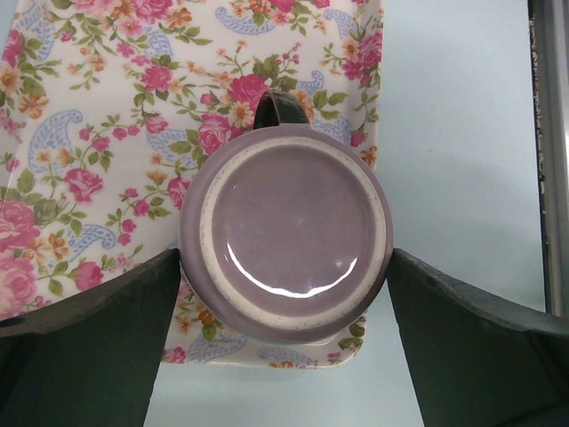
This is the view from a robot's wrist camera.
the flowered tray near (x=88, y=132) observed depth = 193 millimeters
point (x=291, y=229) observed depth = 127 millimeters
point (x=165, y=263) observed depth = 132 millimeters
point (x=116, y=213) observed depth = 190 millimeters
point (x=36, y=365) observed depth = 64 millimeters
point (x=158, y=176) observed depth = 199 millimeters
